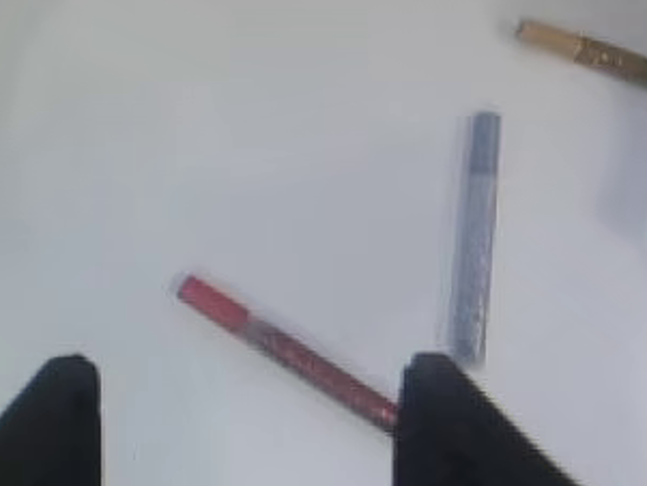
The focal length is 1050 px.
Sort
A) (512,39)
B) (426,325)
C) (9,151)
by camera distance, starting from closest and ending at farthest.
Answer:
1. (9,151)
2. (426,325)
3. (512,39)

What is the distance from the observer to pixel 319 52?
1.739 feet

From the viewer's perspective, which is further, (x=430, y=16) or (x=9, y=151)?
(x=430, y=16)

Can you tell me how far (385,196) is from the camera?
1.729 feet

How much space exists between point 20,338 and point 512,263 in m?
0.242

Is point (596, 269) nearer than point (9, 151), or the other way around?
point (9, 151)

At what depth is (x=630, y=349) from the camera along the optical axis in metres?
0.551

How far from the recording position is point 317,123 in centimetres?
52.3

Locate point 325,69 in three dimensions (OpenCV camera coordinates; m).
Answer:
(0.001, -0.087, 0.529)

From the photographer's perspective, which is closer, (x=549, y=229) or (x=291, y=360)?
(x=291, y=360)

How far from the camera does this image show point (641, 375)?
0.550 m

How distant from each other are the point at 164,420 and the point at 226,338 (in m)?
0.046

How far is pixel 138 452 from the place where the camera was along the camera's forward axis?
473 millimetres

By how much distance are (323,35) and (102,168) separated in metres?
0.133

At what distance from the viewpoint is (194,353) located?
487 mm

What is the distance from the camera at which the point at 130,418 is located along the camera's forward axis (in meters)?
0.474

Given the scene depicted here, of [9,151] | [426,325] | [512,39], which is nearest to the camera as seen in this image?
[9,151]

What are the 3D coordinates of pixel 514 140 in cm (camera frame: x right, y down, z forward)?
(9.8, -5.3, 55.3)

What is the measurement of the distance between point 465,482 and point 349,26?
462 millimetres

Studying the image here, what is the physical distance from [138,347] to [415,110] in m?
0.184

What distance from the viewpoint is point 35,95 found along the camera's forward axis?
1.590ft

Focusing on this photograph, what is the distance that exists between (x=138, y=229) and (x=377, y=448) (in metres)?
0.150

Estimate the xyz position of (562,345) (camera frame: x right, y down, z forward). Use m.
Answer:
(0.116, 0.049, 0.541)
